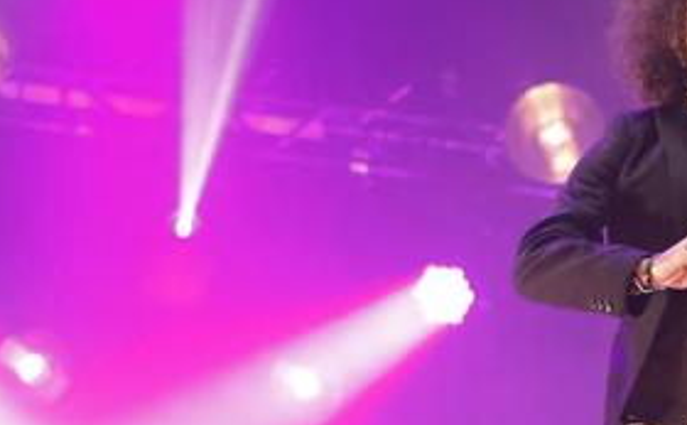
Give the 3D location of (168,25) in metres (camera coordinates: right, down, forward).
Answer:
(-1.21, -1.28, 12.20)

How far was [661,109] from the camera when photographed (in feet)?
12.9

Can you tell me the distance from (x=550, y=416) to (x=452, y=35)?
366 centimetres

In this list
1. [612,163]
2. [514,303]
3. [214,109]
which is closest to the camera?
[612,163]

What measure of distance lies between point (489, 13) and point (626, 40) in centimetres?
824

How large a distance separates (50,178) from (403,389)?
330 centimetres

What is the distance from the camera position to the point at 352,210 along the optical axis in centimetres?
1420

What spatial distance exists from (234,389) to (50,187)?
2.13 metres

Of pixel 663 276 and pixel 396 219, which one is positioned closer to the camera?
pixel 663 276

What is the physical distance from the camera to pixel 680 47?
419 cm

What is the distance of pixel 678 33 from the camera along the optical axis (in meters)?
4.23

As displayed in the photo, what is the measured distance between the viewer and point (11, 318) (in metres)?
13.1

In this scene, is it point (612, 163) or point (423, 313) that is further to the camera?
point (423, 313)

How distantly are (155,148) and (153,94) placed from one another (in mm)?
745

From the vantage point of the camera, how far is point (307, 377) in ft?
44.1

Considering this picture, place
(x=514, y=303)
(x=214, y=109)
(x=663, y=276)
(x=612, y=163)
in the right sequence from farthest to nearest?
(x=514, y=303)
(x=214, y=109)
(x=612, y=163)
(x=663, y=276)

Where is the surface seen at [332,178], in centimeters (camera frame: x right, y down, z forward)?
(-9, -27, 1400)

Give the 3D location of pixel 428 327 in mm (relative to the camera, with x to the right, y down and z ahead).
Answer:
(668, 910, 14019)

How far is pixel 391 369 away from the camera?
14.1 metres

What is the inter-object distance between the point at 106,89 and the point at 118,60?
0.23 m

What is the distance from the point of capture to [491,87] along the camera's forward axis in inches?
513

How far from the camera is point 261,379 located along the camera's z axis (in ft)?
45.4

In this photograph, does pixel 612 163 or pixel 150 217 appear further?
pixel 150 217
